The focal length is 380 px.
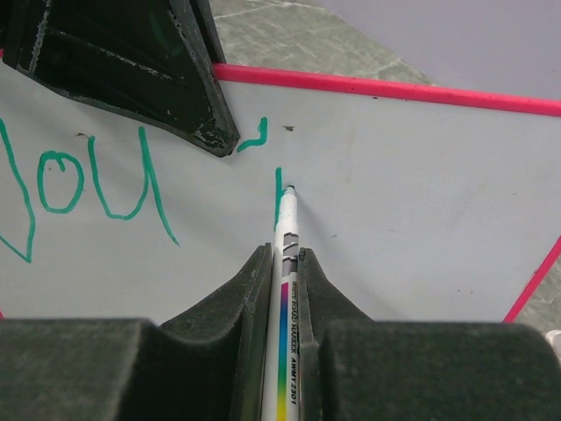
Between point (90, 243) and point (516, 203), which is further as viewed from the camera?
point (90, 243)

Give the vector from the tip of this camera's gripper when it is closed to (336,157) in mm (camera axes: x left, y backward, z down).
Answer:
(-25, -32, -43)

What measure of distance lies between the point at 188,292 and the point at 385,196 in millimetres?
134

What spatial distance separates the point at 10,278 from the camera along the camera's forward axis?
0.781 feet

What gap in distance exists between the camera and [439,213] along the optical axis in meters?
0.20

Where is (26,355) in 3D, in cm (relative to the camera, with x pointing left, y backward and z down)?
(2.1, -3.3, 1.2)

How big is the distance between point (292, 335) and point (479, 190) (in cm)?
13.1

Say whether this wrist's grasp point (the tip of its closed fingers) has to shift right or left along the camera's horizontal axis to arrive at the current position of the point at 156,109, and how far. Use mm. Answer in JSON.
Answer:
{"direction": "left", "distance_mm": 53}

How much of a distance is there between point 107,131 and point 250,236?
0.09 m

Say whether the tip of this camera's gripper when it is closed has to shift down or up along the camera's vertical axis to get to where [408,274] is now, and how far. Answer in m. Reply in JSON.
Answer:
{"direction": "down", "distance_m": 0.020}

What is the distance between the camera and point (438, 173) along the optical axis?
0.602ft

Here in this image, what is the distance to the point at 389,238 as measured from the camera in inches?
8.22

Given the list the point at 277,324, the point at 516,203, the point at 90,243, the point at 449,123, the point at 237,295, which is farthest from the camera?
the point at 90,243

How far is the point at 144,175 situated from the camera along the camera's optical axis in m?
0.19

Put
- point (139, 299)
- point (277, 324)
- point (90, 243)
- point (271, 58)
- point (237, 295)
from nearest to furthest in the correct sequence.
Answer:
point (237, 295) → point (277, 324) → point (90, 243) → point (139, 299) → point (271, 58)

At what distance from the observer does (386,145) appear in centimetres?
17.7

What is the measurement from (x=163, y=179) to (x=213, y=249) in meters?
0.05

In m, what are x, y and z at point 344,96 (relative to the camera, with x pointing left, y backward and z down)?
(-0.028, -0.164, -0.050)

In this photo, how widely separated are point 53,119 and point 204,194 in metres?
0.07

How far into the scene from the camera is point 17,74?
6.52 inches

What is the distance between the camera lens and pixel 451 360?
0.03 m

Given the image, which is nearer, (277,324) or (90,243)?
(277,324)

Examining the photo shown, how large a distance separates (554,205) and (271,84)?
0.16m

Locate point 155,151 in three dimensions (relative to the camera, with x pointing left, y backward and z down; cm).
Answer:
(5.9, -18.4, -2.8)

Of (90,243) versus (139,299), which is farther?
(139,299)

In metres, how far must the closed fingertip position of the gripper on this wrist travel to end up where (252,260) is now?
0.03

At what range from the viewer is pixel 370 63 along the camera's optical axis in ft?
1.87
